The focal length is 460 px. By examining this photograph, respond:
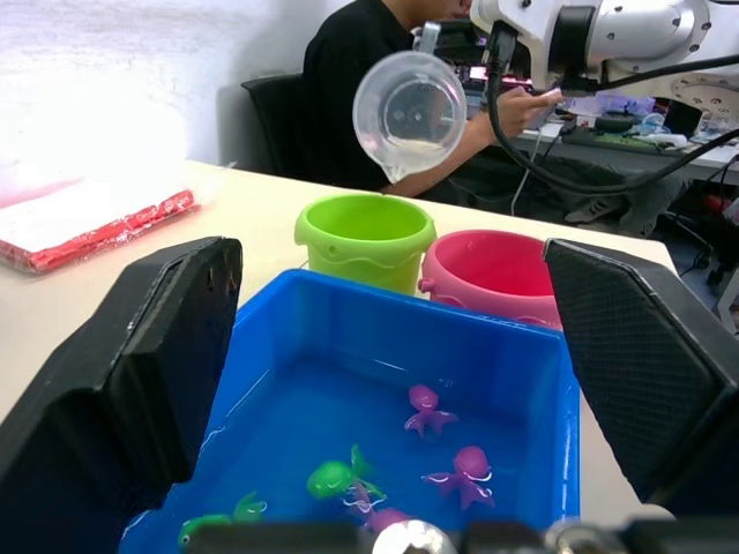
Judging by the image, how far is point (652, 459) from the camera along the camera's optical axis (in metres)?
0.065

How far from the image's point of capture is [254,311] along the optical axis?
0.282 metres

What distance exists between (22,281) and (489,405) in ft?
1.524

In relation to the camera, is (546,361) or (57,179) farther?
(57,179)

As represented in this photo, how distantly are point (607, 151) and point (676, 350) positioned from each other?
3.633 ft

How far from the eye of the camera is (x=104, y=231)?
1.651 feet

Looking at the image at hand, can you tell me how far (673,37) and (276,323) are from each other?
1.013ft

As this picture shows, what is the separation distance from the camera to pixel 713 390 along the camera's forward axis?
0.055m

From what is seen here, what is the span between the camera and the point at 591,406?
0.269 ft

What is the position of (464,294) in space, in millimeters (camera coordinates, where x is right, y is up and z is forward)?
(63, -11, 290)

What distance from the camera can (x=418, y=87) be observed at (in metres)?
0.383

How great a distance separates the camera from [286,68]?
1.087m

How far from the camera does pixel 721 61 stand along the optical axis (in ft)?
0.875

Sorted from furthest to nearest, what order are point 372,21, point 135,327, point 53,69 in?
point 372,21, point 53,69, point 135,327

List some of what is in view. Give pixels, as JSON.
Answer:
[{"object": "person", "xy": [356, 79]}]

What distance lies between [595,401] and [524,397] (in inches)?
8.41

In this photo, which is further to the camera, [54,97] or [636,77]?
[54,97]

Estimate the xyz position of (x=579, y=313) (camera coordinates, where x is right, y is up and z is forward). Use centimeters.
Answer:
(4.0, -0.7, 8.5)
